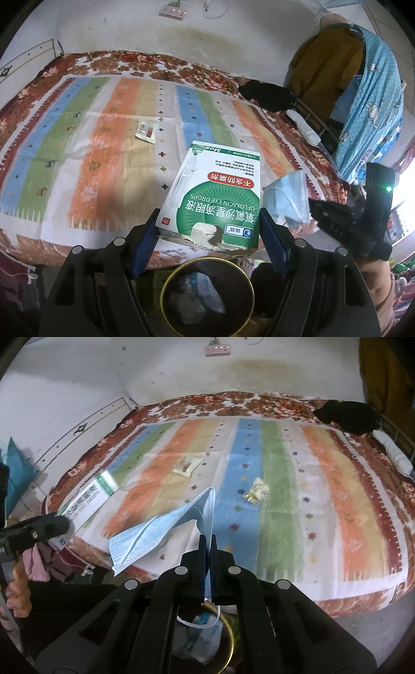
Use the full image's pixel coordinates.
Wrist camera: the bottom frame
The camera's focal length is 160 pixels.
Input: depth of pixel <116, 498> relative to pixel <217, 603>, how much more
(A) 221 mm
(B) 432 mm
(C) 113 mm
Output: (B)
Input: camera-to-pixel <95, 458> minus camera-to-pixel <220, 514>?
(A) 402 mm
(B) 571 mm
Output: (A)
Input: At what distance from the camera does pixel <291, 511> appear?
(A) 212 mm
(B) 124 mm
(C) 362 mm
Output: (C)
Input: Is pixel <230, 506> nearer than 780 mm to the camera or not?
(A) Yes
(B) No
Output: (A)
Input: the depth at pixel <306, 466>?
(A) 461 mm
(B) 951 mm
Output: (A)
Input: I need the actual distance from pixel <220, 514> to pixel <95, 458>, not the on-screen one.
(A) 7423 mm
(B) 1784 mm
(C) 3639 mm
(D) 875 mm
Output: (D)
